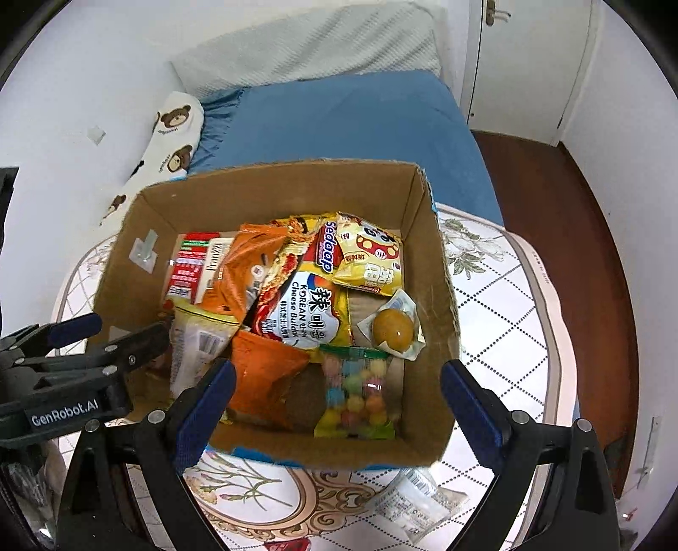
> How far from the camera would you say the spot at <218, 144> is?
Around 35.3 inches.
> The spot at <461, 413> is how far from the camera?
Maybe 3.3 inches.
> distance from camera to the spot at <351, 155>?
The spot at <351, 155> sits about 29.2 inches away.
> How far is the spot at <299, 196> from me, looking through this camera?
Its depth is about 9.8 inches.
